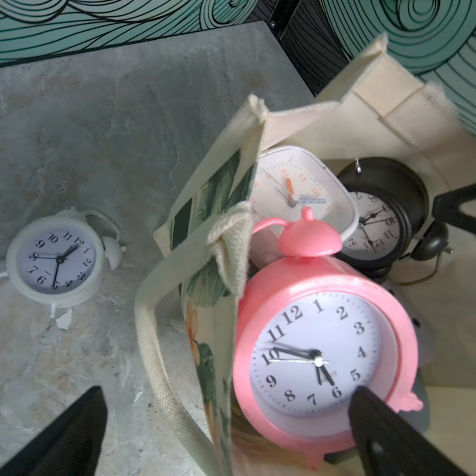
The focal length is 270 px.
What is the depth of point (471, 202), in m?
0.183
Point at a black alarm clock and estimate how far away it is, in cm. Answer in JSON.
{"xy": [387, 189], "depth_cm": 21.7}
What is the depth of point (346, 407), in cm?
17.0
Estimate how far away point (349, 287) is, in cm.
14.6
